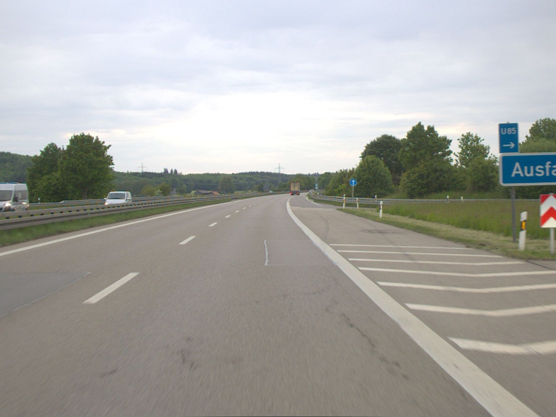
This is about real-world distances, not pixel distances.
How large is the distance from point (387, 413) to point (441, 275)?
43.5 feet

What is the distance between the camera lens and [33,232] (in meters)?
37.0

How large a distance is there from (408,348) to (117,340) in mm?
2896

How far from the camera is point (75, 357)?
10.7 meters

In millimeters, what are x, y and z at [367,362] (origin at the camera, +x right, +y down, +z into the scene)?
(792, 1357, 10592)

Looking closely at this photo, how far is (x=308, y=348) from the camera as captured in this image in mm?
11425

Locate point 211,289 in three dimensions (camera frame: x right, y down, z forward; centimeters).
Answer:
(-101, 123, 1806)

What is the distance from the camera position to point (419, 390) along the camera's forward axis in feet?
29.9

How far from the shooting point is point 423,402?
28.1 ft

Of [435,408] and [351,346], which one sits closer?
[435,408]

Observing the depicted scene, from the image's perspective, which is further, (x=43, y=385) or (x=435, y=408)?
(x=43, y=385)

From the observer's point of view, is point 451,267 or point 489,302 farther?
point 451,267

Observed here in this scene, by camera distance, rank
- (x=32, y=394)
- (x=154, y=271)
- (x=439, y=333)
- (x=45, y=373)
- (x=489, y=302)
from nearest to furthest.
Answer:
(x=32, y=394), (x=45, y=373), (x=439, y=333), (x=489, y=302), (x=154, y=271)

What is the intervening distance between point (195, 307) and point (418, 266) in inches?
354

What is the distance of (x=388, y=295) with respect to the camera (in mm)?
17048

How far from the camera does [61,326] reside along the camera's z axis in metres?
13.1

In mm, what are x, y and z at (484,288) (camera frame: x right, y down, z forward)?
(3154, 1220, 18179)

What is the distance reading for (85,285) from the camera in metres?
18.5

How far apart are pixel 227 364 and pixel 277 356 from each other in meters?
0.71

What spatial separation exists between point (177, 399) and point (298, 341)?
3546mm

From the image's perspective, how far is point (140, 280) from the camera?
19.6 meters

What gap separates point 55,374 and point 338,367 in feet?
7.85

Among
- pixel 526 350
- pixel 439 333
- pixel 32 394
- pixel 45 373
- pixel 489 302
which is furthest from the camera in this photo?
pixel 489 302
